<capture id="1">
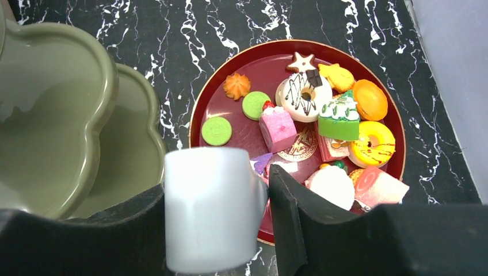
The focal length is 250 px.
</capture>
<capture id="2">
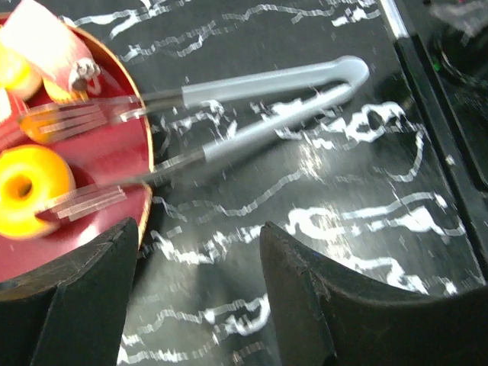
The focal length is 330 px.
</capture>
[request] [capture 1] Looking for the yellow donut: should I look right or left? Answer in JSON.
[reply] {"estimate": "right"}
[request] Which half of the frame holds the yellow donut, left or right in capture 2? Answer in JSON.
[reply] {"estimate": "left"}
